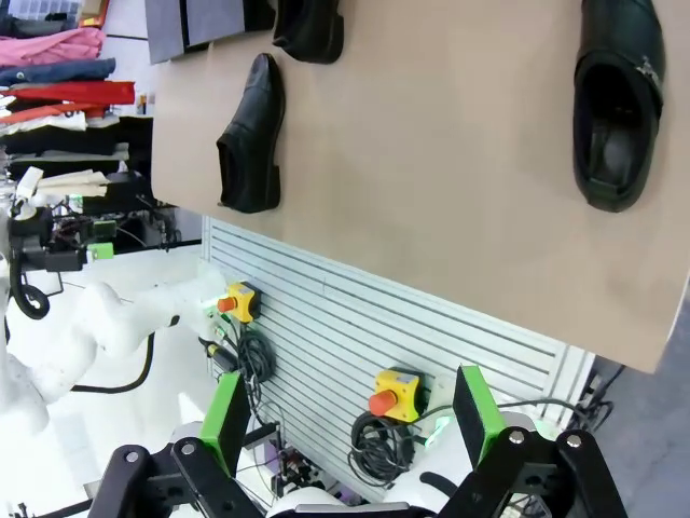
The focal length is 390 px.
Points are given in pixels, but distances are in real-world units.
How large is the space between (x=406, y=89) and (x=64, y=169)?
2033mm

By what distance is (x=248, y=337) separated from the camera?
1011 millimetres

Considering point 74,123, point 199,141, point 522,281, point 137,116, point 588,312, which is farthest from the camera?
point 137,116

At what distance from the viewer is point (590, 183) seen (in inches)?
10.51

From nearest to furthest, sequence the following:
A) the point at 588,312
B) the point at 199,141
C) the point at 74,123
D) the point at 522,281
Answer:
the point at 588,312
the point at 522,281
the point at 199,141
the point at 74,123

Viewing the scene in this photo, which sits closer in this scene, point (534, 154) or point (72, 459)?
point (534, 154)

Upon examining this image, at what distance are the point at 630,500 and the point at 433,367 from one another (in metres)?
1.192

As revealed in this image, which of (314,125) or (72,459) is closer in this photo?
(314,125)

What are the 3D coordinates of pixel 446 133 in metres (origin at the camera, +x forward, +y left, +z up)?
(0.438, -0.121, 0.160)

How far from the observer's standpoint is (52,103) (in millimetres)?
1467

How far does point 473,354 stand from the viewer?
0.607 metres

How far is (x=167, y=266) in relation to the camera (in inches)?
50.37

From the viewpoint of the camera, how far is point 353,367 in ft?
2.621

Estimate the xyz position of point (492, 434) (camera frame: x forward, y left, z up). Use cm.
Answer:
(10.0, -4.2, -4.8)

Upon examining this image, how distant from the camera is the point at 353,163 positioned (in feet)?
1.774

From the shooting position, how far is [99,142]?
175.6cm

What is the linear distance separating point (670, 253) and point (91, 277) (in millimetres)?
1411

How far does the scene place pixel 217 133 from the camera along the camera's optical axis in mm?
761

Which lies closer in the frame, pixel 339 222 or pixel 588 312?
pixel 588 312

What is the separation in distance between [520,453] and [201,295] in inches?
39.87

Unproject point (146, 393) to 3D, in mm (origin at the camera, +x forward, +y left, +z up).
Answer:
(1550, 905, -571)

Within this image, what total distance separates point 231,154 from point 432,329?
0.442 meters

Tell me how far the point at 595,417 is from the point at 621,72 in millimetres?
1202
